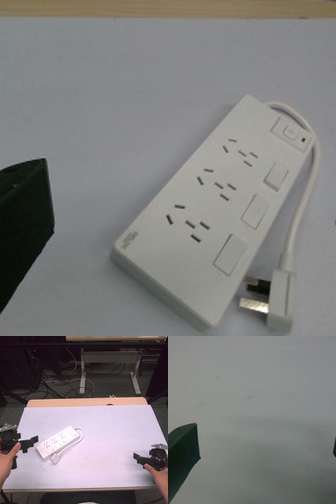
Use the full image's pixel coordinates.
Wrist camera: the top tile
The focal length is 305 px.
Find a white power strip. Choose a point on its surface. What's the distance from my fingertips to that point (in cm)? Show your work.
Where the fingertips would meet: pixel (202, 173), depth ≈ 11.2 cm
White power strip: pixel (219, 207), depth ≈ 23.8 cm
Ahead = object depth - fingertip depth = 23.8 - 11.2 = 12.6 cm
Right of the fingertips ≈ 2.4 cm
Down from the fingertips ≈ 2.9 cm
Total distance = √(ahead² + right² + down²) = √(12.6² + 2.4² + 2.9²) = 13.2 cm
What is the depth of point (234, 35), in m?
0.42
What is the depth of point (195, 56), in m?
0.38
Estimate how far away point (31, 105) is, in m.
0.29
